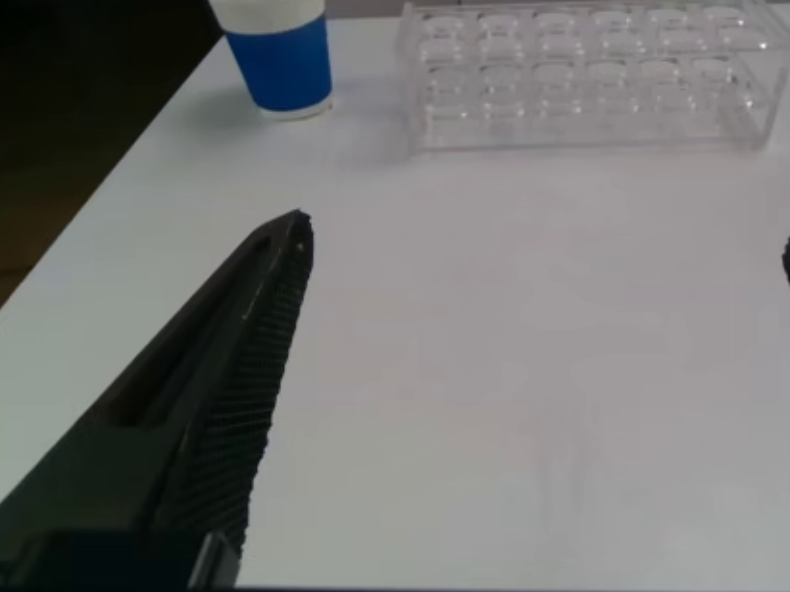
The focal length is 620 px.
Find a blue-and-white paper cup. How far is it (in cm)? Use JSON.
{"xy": [273, 27], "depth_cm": 40.3}
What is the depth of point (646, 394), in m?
0.27
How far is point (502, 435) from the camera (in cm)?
25.6
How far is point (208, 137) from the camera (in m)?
0.44
